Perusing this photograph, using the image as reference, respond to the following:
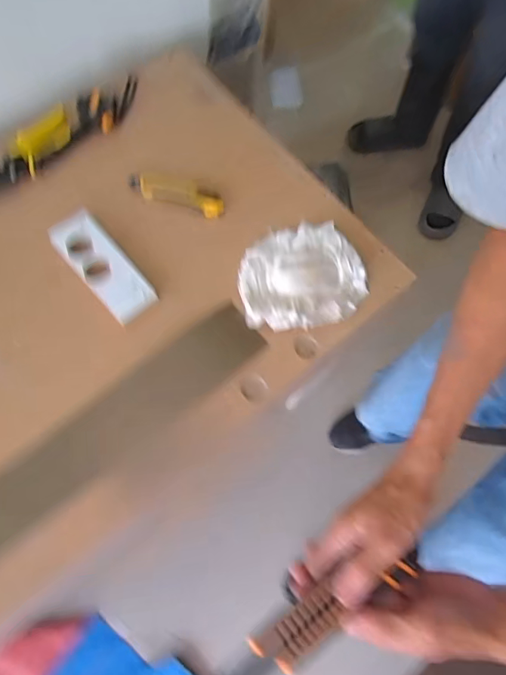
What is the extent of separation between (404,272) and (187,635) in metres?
0.986

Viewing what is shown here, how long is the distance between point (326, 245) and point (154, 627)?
0.978 m

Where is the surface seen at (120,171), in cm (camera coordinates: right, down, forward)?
(-22.9, -28.5, 78.3)

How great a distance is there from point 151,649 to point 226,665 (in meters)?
0.181

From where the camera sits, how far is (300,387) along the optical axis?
1234mm

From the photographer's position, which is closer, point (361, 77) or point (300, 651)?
point (300, 651)

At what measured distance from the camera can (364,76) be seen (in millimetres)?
1818

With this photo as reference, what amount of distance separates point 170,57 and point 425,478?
85.5cm

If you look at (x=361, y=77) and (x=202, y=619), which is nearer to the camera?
(x=202, y=619)

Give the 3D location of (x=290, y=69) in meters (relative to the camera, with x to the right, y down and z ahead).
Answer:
(0.134, -0.961, 1.633)

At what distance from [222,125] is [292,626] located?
75.3 cm

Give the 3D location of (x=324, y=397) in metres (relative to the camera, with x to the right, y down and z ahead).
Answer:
(0.197, 0.166, 1.257)

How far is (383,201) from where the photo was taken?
5.232 ft

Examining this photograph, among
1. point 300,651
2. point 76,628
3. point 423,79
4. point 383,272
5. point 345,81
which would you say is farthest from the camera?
point 345,81

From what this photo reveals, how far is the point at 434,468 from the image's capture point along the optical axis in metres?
0.385

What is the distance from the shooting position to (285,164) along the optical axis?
75.3 centimetres

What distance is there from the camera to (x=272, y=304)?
2.180ft

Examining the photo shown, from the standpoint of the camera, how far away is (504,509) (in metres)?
0.585

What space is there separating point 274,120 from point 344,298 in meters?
1.219

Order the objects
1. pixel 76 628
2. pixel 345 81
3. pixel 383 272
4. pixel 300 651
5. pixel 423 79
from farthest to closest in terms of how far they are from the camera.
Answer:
pixel 345 81 → pixel 423 79 → pixel 76 628 → pixel 383 272 → pixel 300 651

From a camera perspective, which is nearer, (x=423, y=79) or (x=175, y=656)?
(x=175, y=656)

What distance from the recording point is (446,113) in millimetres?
1560

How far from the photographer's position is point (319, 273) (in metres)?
0.674
